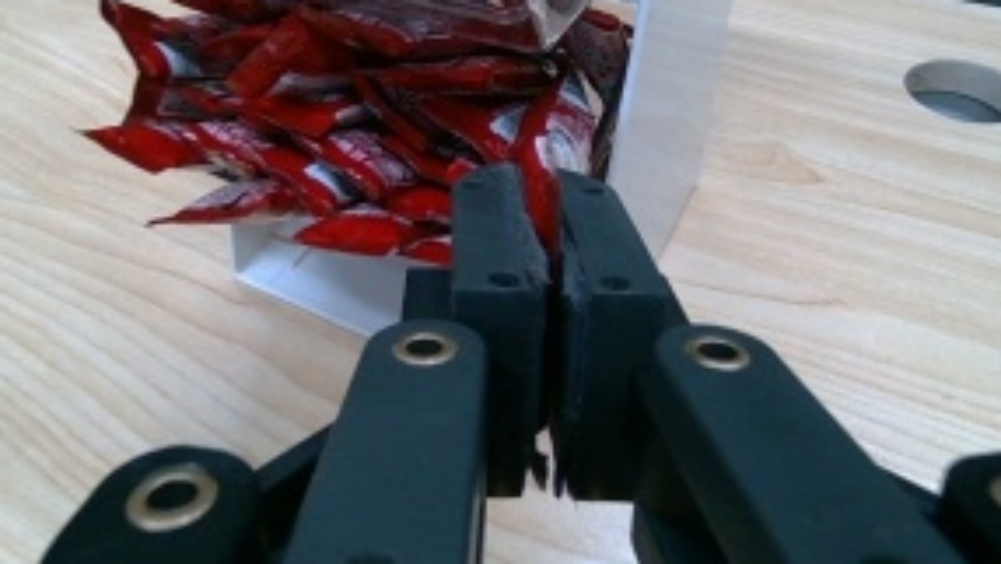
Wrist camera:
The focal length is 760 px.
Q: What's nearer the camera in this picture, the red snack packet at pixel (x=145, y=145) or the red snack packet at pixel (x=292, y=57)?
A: the red snack packet at pixel (x=292, y=57)
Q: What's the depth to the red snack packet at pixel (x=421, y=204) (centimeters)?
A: 17.6 cm
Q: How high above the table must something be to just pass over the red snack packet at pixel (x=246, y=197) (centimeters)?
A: 9.9 cm
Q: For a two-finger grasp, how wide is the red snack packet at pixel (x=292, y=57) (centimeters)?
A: 2.1 cm
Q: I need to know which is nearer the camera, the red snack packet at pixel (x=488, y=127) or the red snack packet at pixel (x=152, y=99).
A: the red snack packet at pixel (x=488, y=127)
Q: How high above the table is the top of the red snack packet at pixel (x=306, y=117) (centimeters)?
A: 10.8 cm
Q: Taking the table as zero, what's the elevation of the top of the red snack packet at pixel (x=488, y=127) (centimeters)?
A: 11.0 cm
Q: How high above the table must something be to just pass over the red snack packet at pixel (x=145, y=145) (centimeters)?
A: 9.9 cm
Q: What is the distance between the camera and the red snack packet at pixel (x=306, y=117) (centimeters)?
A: 17.7 cm
